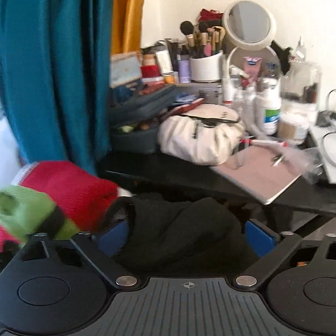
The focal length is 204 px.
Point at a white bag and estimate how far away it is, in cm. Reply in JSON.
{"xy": [201, 138], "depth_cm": 49.5}
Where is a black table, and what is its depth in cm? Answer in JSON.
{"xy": [291, 190], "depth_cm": 43.1}
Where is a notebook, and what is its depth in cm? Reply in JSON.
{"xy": [261, 173], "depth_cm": 47.7}
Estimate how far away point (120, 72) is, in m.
0.579
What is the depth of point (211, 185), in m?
0.471
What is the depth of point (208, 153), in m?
0.493
